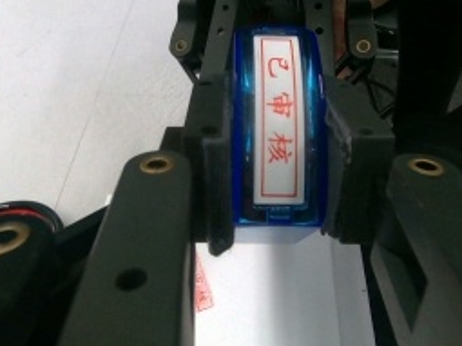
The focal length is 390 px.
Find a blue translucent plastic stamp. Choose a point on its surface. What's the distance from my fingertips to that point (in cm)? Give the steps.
Where the fingertips would meet: pixel (259, 128), depth ≈ 10.8 cm
Blue translucent plastic stamp: pixel (278, 124), depth ≈ 11.0 cm
Ahead = object depth − fingertip depth = 11.0 − 10.8 = 0.2 cm
Right of the fingertips ≈ 0.5 cm
Down from the fingertips ≈ -0.1 cm
Straight-line distance = √(ahead² + right² + down²) = √(0.2² + 0.5² + (-0.1)²) = 0.5 cm
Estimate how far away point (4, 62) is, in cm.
34.9
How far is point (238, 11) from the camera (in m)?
0.161
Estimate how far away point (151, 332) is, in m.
0.047
